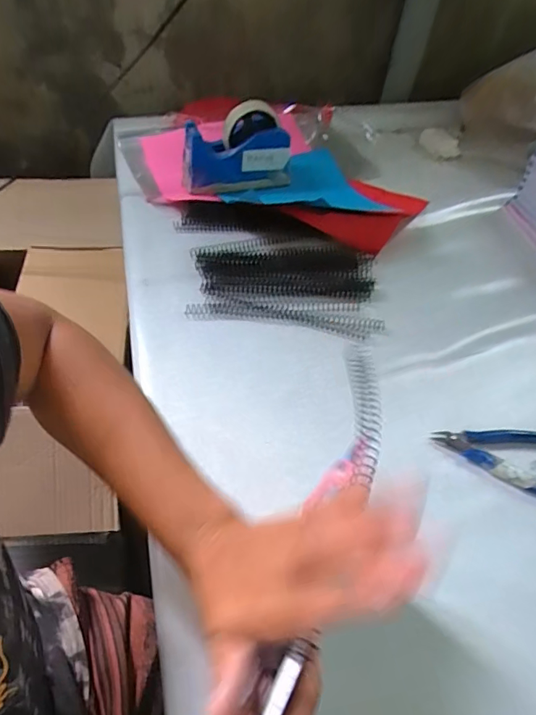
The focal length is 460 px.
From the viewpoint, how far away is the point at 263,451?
1.455 feet

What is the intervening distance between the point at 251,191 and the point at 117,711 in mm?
704

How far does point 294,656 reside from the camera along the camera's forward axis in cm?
20.3

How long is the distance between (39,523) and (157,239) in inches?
16.71

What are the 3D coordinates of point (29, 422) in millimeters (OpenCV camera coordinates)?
(-323, 88, 588)

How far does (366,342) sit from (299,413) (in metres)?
0.137

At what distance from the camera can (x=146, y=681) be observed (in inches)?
15.53

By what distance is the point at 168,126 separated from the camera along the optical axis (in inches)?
34.98

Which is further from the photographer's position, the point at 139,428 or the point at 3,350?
the point at 139,428

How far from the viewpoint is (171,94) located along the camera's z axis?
103.0 centimetres

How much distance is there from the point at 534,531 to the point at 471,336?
0.803ft

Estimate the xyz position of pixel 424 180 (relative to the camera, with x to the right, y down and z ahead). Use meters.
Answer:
(0.259, -0.296, 0.831)

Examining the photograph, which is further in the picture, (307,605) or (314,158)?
(314,158)

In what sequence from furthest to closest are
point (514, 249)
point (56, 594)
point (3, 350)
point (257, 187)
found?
point (257, 187), point (514, 249), point (56, 594), point (3, 350)

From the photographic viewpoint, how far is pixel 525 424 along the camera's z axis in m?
0.488

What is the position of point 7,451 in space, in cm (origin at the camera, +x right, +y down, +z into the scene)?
(-35.0, 12.7, 57.8)

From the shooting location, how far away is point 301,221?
0.654m

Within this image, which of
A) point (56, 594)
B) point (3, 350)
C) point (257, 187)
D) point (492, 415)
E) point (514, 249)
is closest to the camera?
point (3, 350)

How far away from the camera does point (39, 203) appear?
82.9cm

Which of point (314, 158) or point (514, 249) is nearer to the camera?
point (514, 249)

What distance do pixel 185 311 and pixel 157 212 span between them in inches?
9.27

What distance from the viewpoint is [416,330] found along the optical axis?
576 millimetres

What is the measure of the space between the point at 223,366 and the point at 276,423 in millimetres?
92
